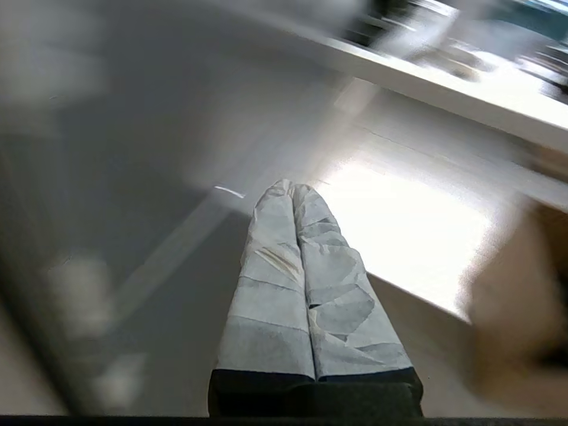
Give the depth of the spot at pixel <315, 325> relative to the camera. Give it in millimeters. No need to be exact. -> It's roughly 83 mm from the lens.
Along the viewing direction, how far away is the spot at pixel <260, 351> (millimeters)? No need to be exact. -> 76 mm from the camera.
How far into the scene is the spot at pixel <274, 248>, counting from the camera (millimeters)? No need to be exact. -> Close to 101 mm.
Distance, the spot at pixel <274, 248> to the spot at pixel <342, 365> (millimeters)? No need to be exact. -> Approximately 36 mm.
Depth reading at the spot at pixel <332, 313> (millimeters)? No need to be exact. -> Maybe 85 mm.
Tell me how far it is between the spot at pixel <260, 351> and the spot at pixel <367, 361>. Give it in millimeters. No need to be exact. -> roughly 21 mm
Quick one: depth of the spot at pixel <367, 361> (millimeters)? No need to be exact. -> It's about 76 mm away.
